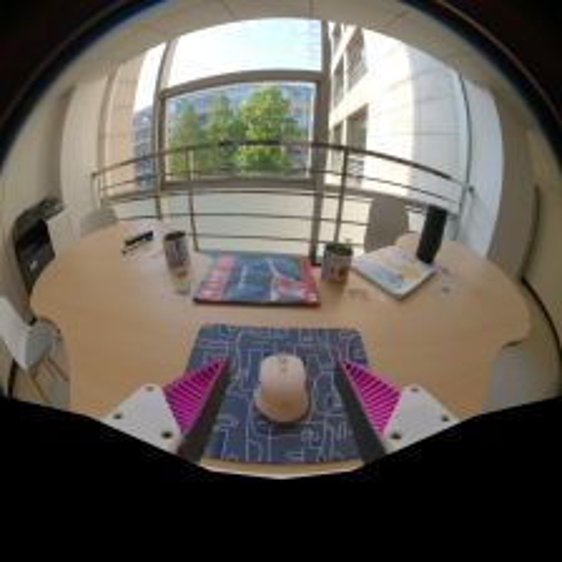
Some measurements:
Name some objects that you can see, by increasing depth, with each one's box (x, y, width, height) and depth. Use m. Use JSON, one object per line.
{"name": "dark blue mouse pad", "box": [186, 324, 183, 140], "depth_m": 0.235}
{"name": "beige computer mouse", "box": [253, 354, 56, 68], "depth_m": 0.254}
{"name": "printed mug", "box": [321, 243, 33, 41], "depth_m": 0.509}
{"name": "red and blue magazine", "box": [193, 256, 128, 48], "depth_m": 0.538}
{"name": "printed mug", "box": [163, 231, 25, 35], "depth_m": 0.550}
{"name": "white illustrated booklet", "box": [351, 246, 86, 53], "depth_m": 0.602}
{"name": "black cylindrical speaker", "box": [416, 206, 31, 57], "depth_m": 0.630}
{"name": "white chair", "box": [364, 196, 45, 57], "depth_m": 1.323}

